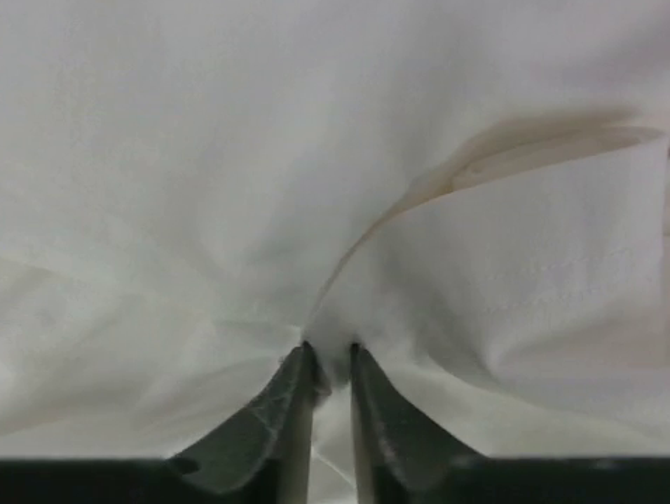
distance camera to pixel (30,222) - 127 millimetres
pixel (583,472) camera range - 33 millimetres
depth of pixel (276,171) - 127 millimetres
